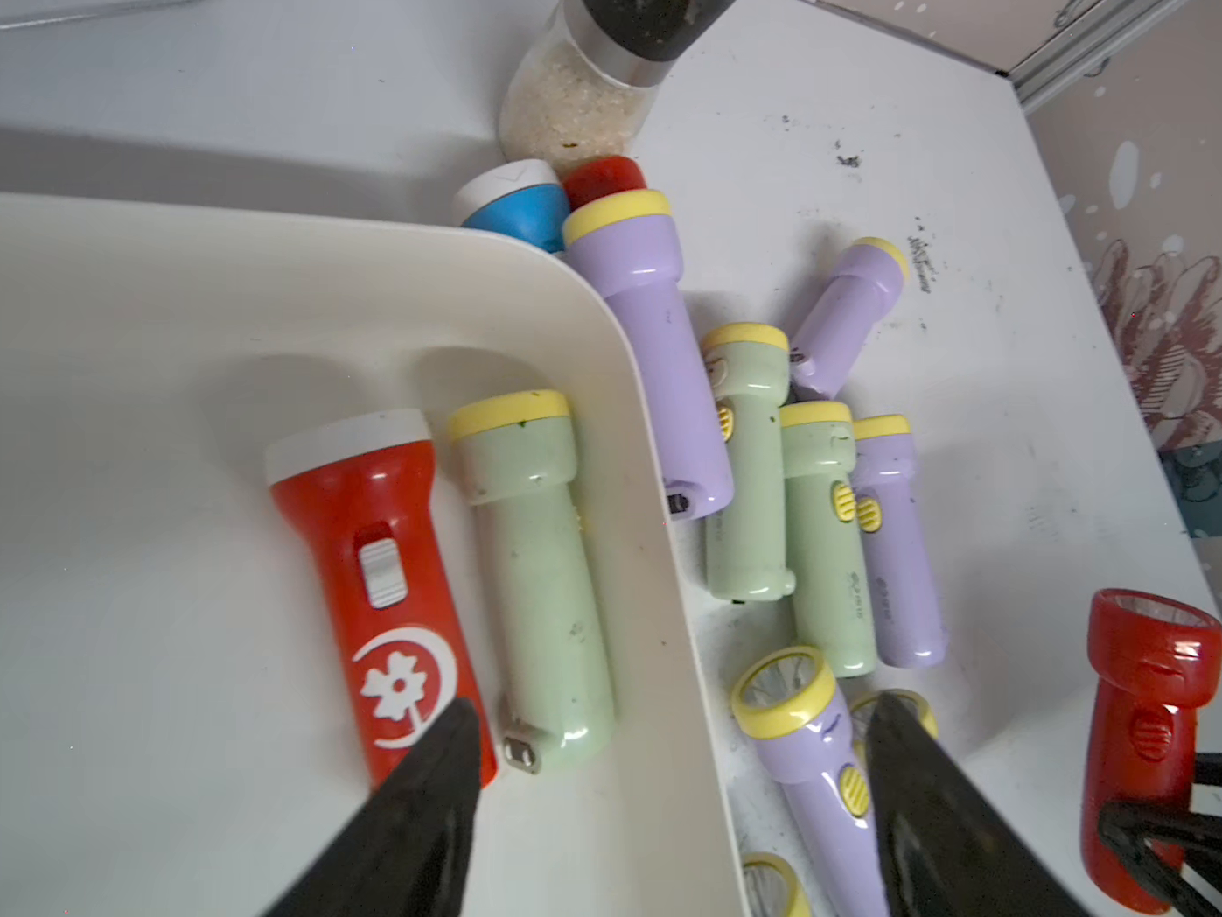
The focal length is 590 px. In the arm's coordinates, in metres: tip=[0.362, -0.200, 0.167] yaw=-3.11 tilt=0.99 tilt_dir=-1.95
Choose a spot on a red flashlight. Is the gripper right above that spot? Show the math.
Red flashlight: at (1155, 643)
Where the gripper would land: (455, 685)
Error right in the picture ≈ 0.249 m
Error up in the picture ≈ 0.011 m
Picture right, in the arm's axes = (cos(yaw), sin(yaw)) = (cos(-3.11), sin(-3.11)) = (-1.000, -0.032)
Picture up, in the arm's axes = (-sin(yaw), cos(yaw)) = (0.032, -1.000)
Move = error right × picture right + error up × picture up = 0.249 × (-1.000, -0.032) + 0.011 × (0.032, -1.000) = (-0.249, -0.019) m
Target = tip + move = (0.362, -0.200) + (-0.249, -0.019) = (0.113, -0.219) m
Length of the move = √((-0.249)² + (-0.019)²) = 0.250 m
Lined up (within 0.02 m)? 0.250 ≥ 0.02, so no
